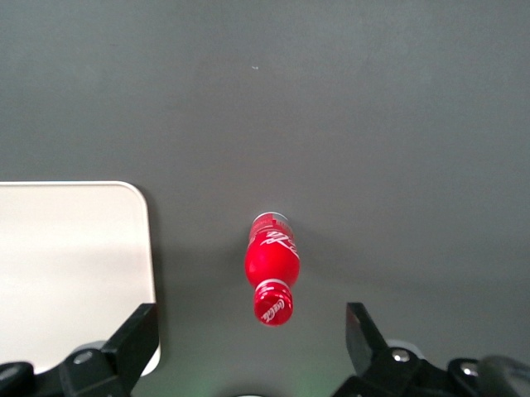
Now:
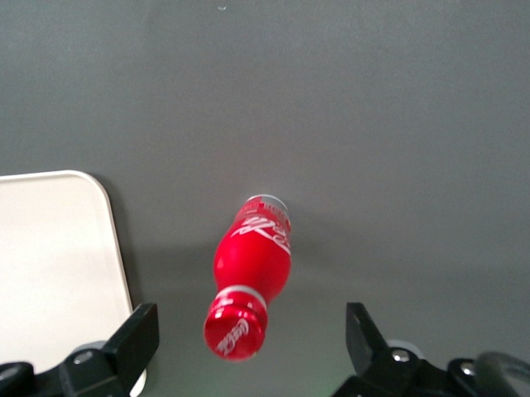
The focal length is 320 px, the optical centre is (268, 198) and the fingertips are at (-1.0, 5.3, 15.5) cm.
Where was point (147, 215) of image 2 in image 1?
[177, 221]
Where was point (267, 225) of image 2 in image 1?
[284, 238]
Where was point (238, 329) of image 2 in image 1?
[277, 305]
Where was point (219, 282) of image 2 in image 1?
[252, 278]
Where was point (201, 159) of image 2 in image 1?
[225, 181]
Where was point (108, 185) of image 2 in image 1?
[147, 195]
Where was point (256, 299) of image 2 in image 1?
[286, 287]
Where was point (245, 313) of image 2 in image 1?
[281, 295]
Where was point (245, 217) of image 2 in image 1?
[265, 230]
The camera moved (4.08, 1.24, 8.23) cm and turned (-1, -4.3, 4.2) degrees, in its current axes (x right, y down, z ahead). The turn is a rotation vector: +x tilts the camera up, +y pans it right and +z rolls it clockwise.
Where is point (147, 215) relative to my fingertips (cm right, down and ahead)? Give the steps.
In image 1: (177, 221)
Lens distortion: small
With the camera's turn undone = (177, 221) rotated by (1, 4.3, -4.2) degrees = (204, 221)
Shift in x = 204 − 147 = 57 px
Pixels from centre = 204 − 268 = -64 px
Depth = (focal length × move right − pixels from centre × move ahead) ÷ shift = (320 × 4.08 − (-64) × 8.23) ÷ 57 = (1305.6 − (-526.72)) ÷ 57 = 1832.32 ÷ 57 = 32.1 cm
Right of the camera = (x − centre x) × depth ÷ focal length = (147 − 268) × 32.1 ÷ 320 = -12.1 cm
Down from the camera = (y − centre y) × depth ÷ focal length = (215 − 198) × 32.1 ÷ 320 = 1.7 cm
Offset = (right, down, depth) − fingertips = (-12.1, 1.7, 32.1) − (-1.0, 5.3, 15.5) = (-11.1, -3.6, 16.6) cm
Between the fingers? no
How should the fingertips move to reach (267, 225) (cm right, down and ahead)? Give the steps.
In image 1: (284, 238)
Lens distortion: small
With the camera's turn undone = (284, 238) rotated by (1, 4.3, -4.2) degrees = (311, 230)
Shift in x = 311 − 267 = 44 px
Pixels from centre = 311 − 268 = 43 px
Depth = (focal length × move right − pixels from centre × move ahead) ÷ shift = (320 × 4.08 − 43 × 8.23) ÷ 44 = (1305.6 − 353.89) ÷ 44 = 951.71 ÷ 44 = 21.6 cm
Right of the camera = (x − centre x) × depth ÷ focal length = (267 − 268) × 21.6 ÷ 320 = -0.1 cm
Down from the camera = (y − centre y) × depth ÷ focal length = (225 − 198) × 21.6 ÷ 320 = 1.8 cm
Offset = (right, down, depth) − fingertips = (-0.1, 1.8, 21.6) − (-1.0, 5.3, 15.5) = (0.9, -3.5, 6.1) cm
Between the fingers? no
